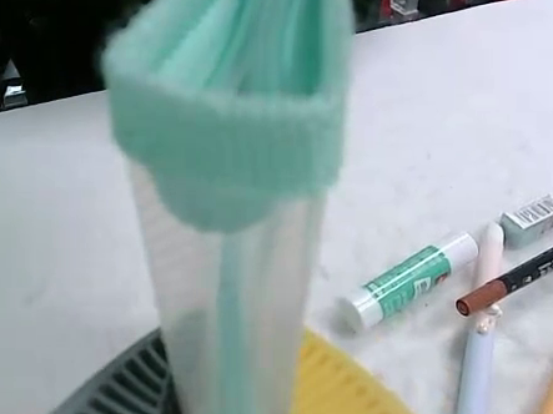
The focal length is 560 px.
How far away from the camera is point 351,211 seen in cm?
35.1

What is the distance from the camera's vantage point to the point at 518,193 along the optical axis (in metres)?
0.359

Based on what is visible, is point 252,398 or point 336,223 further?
point 336,223

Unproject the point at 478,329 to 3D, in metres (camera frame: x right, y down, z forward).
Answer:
(0.100, 0.061, 0.283)

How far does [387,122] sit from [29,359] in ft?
0.928

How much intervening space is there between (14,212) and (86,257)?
0.226ft

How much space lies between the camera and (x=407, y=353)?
10.95 inches

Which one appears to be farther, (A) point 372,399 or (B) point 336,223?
(B) point 336,223

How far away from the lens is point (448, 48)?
487 mm

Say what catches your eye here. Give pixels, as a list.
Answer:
- pouch [232,95]

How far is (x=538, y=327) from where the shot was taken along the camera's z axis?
28.9cm

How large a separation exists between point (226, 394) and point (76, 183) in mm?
301

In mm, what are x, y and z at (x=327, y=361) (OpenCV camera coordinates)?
(11, 33, 121)

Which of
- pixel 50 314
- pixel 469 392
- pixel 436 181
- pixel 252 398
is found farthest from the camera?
pixel 436 181

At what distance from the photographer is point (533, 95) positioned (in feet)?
1.418

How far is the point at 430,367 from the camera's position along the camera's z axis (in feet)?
0.895

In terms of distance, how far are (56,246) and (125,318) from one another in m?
0.074

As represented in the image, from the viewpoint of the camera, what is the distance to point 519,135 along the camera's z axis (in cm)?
40.0
